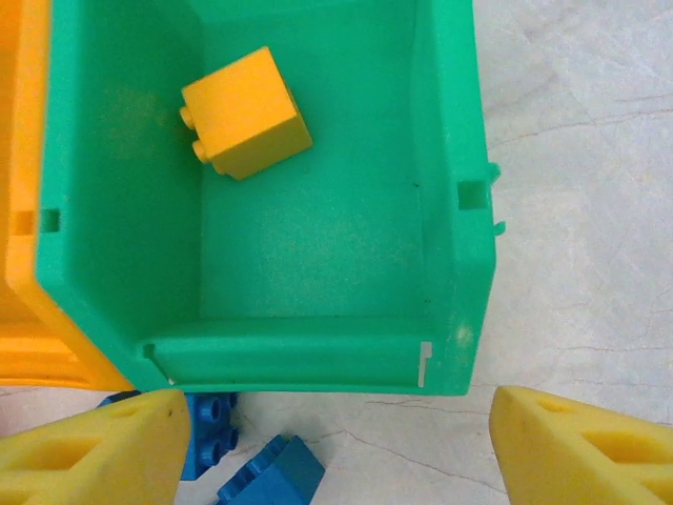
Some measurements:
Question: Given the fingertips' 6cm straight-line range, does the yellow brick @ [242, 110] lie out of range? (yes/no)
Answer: Yes.

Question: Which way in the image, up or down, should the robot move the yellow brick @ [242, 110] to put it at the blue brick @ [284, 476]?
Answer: Down.

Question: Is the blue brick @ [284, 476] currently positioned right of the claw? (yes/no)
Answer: No.

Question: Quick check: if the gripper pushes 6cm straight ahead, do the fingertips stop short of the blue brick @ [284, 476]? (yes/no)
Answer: No.

